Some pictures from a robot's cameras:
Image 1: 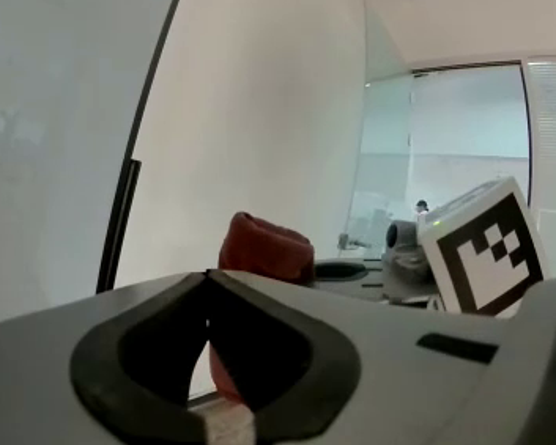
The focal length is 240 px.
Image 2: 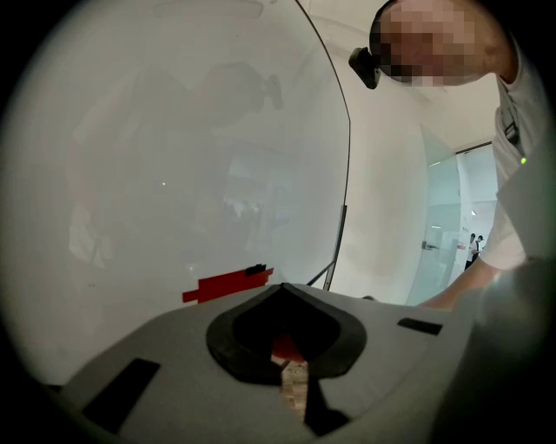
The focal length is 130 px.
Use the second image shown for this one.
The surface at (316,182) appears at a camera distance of 31 cm.
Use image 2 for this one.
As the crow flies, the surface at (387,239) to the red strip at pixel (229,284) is 133 cm.
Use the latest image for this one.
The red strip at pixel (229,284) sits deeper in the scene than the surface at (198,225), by 3 cm.
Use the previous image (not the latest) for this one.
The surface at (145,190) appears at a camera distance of 64 cm.
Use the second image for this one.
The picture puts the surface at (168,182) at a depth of 8 cm.
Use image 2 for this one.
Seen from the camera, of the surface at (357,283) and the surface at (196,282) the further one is the surface at (357,283).
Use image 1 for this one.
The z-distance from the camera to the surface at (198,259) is 83 cm.
